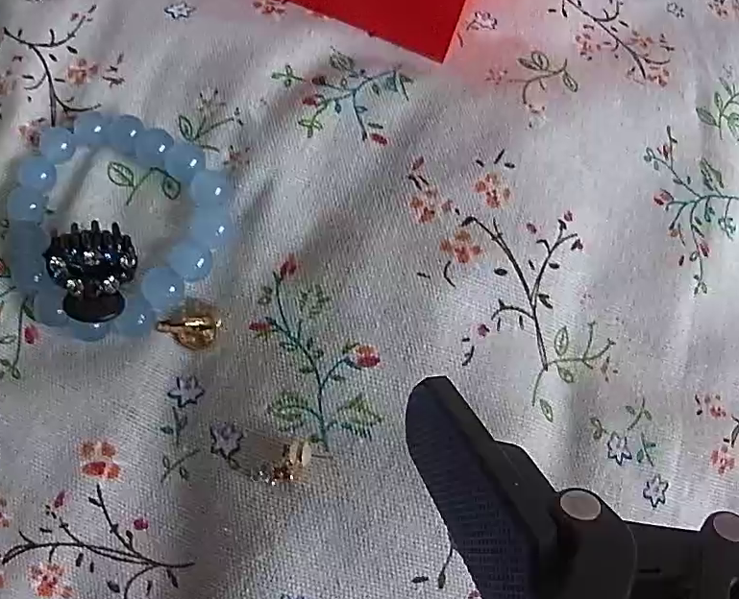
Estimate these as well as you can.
<question>If I'm looking through this camera, how far away is the surface at (637, 86)?</question>
<answer>Somewhere near 198 mm.</answer>
<question>Can you tell if the surface at (449, 419) is more than 60 mm away from the camera? Return a boolean.</question>
<answer>true</answer>
<question>How far is the small gold earring at (292, 459) from where the picture was taken?</question>
<answer>Around 143 mm.</answer>
<question>Estimate the camera's range to the floral bedspread at (649, 250).</question>
<answer>Somewhere near 180 mm.</answer>
<question>From where this photo was taken, how far away is the surface at (332, 291)?</question>
<answer>Close to 161 mm.</answer>
